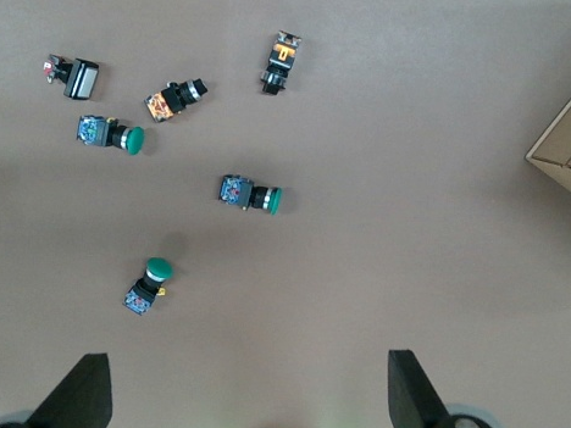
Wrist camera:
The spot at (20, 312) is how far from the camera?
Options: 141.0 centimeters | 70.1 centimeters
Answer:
70.1 centimeters
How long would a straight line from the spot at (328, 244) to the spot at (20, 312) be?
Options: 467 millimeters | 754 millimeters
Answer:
467 millimeters
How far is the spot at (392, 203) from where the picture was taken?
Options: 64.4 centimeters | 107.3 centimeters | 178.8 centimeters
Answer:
64.4 centimeters
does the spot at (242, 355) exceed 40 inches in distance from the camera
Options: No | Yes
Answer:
No
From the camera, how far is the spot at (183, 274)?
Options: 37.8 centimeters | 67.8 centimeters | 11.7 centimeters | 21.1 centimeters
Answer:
67.8 centimeters
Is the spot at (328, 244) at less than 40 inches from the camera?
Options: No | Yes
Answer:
Yes
